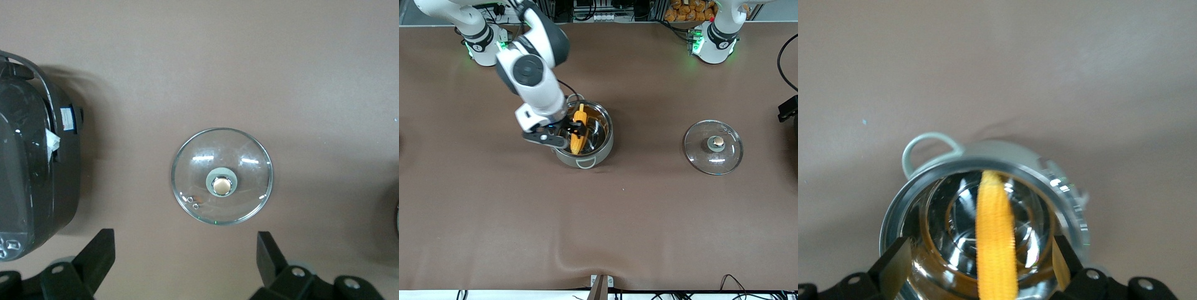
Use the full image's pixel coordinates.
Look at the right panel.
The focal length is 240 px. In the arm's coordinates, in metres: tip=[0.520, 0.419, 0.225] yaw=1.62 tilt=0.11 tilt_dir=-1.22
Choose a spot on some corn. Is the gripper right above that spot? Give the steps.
Corn: at (996, 237)
Spot straight below the gripper: (1001, 181)
Gap right in the image ≈ -0.005 m
Gap up in the image ≈ -0.066 m
Image right, in the arm's axes = (cos(yaw), sin(yaw)) = (cos(1.62), sin(1.62)) = (-0.049, 0.999)
Image up, in the arm's axes = (-sin(yaw), cos(yaw)) = (-0.999, -0.049)
Move = gap right × image right + gap up × image up = -0.005 × (-0.049, 0.999) + (-0.066) × (-0.999, -0.049) = (0.066, -0.002) m
Target = tip + move = (0.520, 0.419) + (0.066, -0.002) = (0.586, 0.417) m
Length of the move = √(0.066² + (-0.002)²) = 0.066 m
Lined up (within 0.02 m)? 0.066 ≥ 0.02, so no
